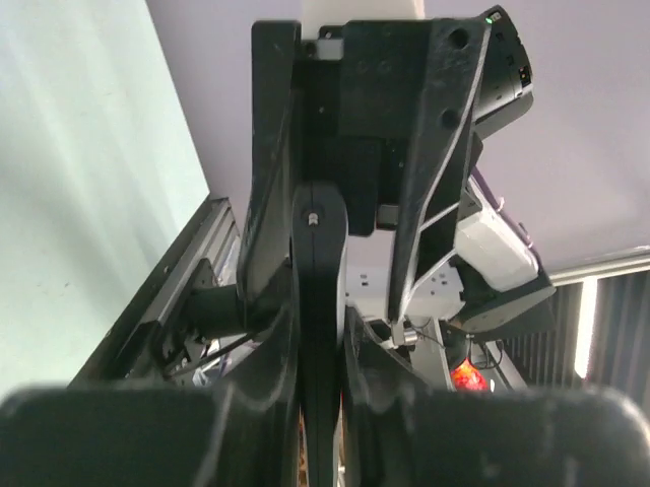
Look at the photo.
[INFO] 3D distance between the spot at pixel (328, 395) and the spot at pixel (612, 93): 82 centimeters
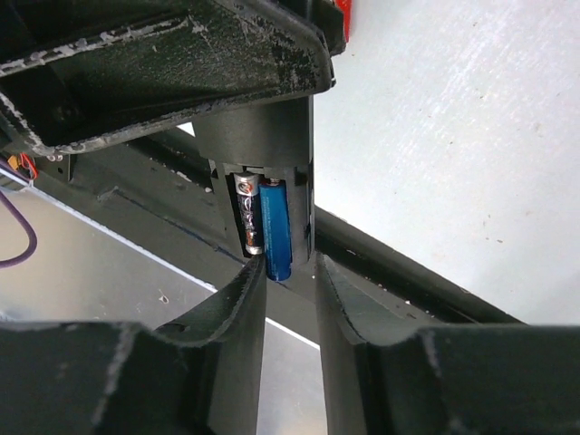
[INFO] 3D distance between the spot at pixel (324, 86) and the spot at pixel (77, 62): 7 centimeters
